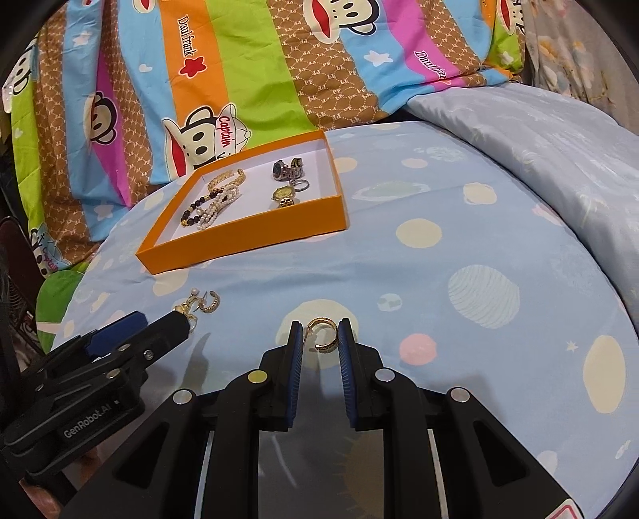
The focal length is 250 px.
Measured in 3D, the distance from the spot at pixel (478,135) to the spot at pixel (443,212) is 6 inches.
Measured in 3D, the distance from the spot at pixel (377,176) to the spot at pixel (249,376) is 9 inches.
Measured in 3D, the distance from the spot at pixel (186,383) to the spot at pixel (442,107) is 19 inches.
From the viewpoint of this photo, the spot at pixel (442,107) is 12 inches away.
Between the spot at pixel (249,376) and the spot at pixel (292,180), the more distant from the lens is the spot at pixel (292,180).
Seen from the camera, the spot at pixel (443,212) lies at a depth of 7 inches.
